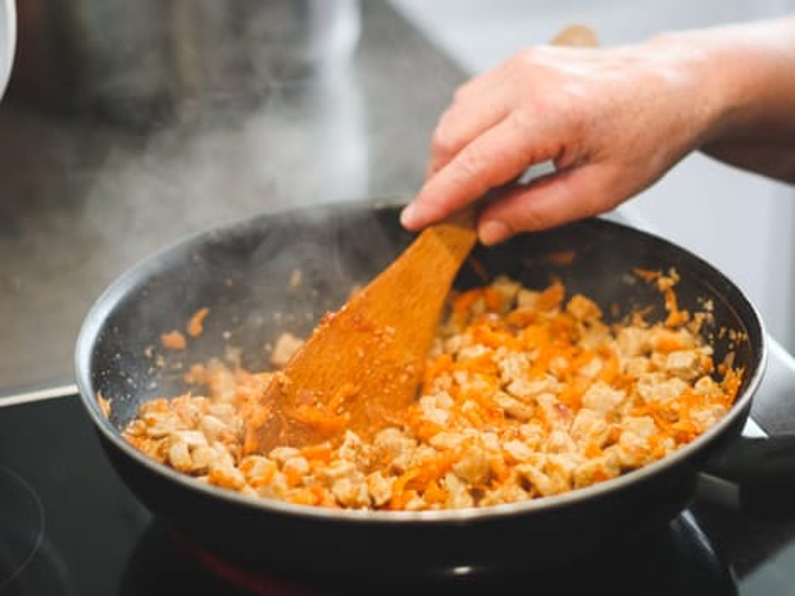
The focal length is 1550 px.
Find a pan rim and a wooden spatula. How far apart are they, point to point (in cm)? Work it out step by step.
Pan rim: at (397, 515), depth ~ 51.3 cm
Wooden spatula: at (368, 343), depth ~ 67.7 cm
Difference across the image ~ 5.4 cm
Depth difference = 67.7 - 51.3 = 16.4 cm
Distance = sqrt(difference across the image**2 + depth difference**2) = sqrt(5.4**2 + 16.4**2) = 17.3 cm
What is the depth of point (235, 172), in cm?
88.2
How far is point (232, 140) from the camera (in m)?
0.908
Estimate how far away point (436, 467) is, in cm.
60.5
